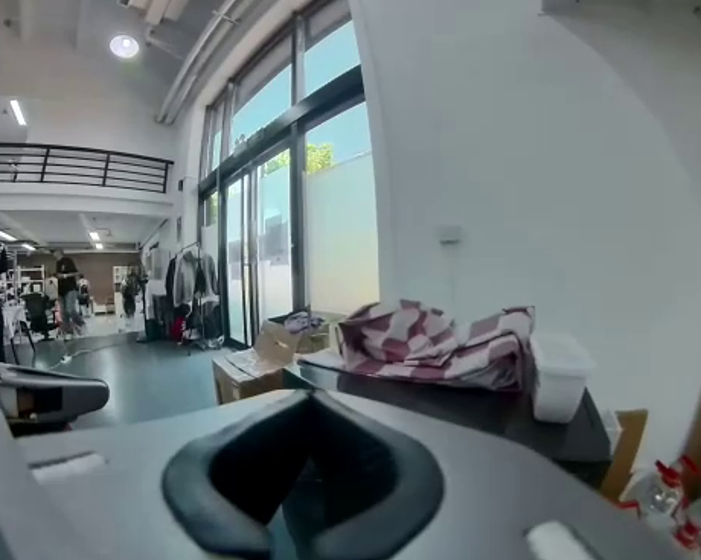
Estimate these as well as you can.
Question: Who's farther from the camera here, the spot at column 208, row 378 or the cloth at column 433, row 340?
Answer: The spot at column 208, row 378.

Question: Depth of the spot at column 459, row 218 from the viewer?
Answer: 100.4 cm.

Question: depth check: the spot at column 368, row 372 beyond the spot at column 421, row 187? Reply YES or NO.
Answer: NO.

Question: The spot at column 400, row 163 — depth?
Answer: 113.3 cm.

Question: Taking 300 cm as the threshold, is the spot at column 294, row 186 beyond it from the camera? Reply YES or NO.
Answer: NO.

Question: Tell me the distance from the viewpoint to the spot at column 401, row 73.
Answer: 106.3 cm.

